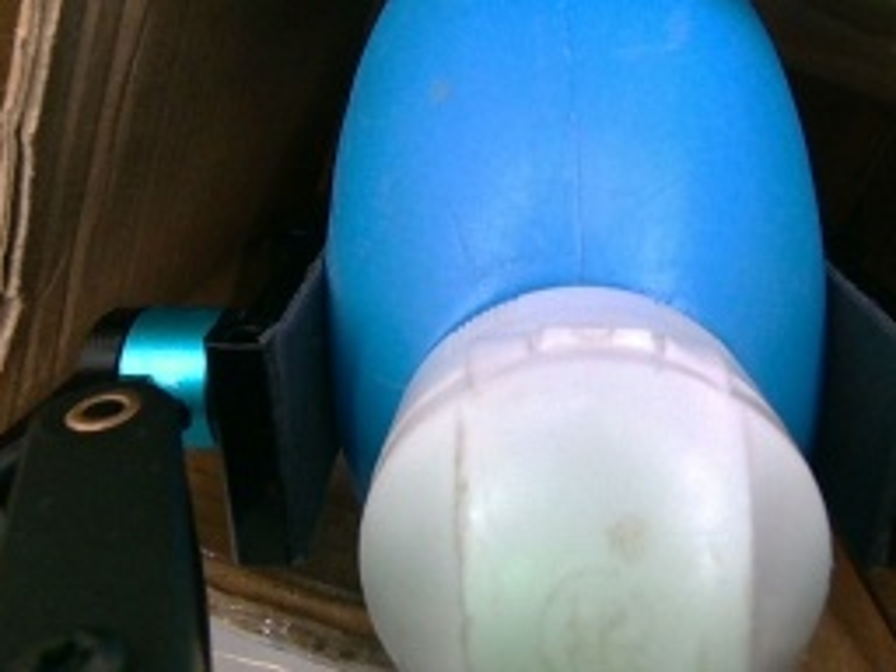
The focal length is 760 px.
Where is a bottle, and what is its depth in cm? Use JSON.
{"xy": [575, 264], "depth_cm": 7.2}
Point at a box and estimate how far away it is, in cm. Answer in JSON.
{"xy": [40, 141], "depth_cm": 7.6}
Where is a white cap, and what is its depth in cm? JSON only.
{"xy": [596, 533], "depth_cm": 5.3}
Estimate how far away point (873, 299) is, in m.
0.08
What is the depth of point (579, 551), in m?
0.05
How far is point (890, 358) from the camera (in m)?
0.08
